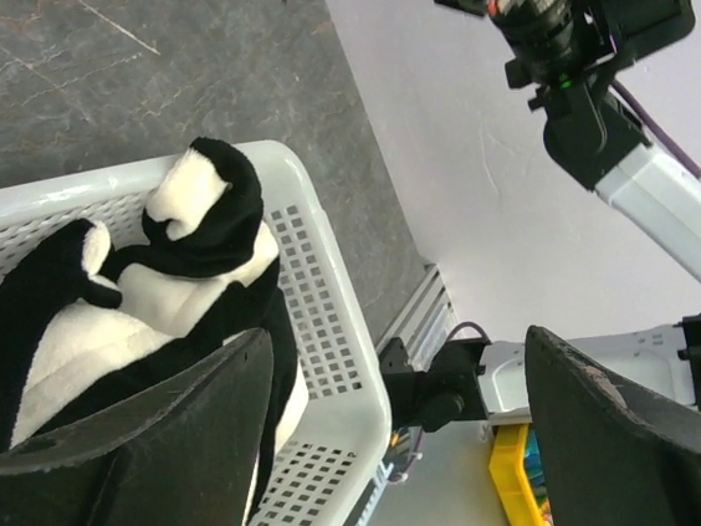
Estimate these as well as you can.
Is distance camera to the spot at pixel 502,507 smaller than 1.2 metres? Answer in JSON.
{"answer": true}

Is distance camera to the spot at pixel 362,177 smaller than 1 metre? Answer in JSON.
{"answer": true}

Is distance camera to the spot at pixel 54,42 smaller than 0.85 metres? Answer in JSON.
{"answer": true}

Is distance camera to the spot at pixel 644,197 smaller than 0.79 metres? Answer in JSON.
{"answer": true}

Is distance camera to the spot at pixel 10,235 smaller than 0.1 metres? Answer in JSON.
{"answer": false}

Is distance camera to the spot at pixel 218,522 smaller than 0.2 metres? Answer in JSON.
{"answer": true}

